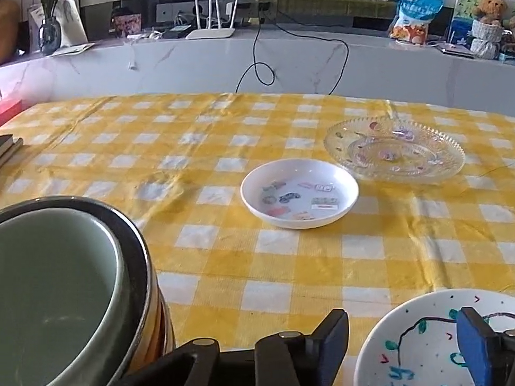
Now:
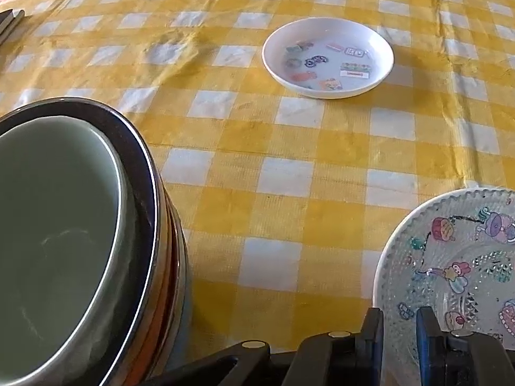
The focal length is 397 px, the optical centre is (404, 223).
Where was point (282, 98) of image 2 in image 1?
[260, 231]
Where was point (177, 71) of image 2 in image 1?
[165, 207]
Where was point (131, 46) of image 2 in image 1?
[122, 184]
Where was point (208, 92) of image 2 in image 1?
[193, 226]
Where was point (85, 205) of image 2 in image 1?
[84, 292]
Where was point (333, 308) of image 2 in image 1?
out of view
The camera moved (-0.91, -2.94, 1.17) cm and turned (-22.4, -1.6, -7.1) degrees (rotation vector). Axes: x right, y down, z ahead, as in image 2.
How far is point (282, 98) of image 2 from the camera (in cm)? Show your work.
Match in image 1: (260, 231)
Lens distortion: too large to triangulate
Depth: about 24.4 cm
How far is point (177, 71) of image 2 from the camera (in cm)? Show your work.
Match in image 1: (165, 207)
Lens distortion: too large to triangulate
Depth: about 23.8 cm
